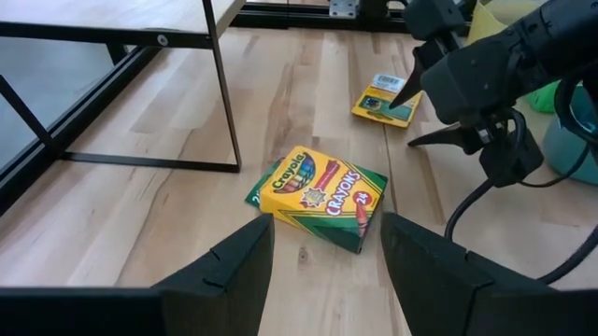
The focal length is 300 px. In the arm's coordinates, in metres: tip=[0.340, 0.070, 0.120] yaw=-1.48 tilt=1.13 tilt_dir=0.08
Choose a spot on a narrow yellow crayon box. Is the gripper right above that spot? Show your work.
Narrow yellow crayon box: pixel (320, 192)
Where the gripper would land: below the image
Gap right in the image ≈ 0.007 m
Gap up in the image ≈ 0.109 m
Image right, in the arm's axes = (cos(yaw), sin(yaw)) = (cos(-1.48), sin(-1.48)) = (0.091, -0.996)
Image up, in the arm's axes = (-sin(yaw), cos(yaw)) = (0.996, 0.091)
Move = gap right × image right + gap up × image up = 0.007 × (0.091, -0.996) + 0.109 × (0.996, 0.091) = (0.109, 0.003) m
Target = tip + move = (0.340, 0.070) + (0.109, 0.003) = (0.449, 0.073) m
Distance to move = √(0.109² + 0.003²) = 0.109 m
Lined up (within 0.02 m)? 0.109 ≥ 0.02, so no
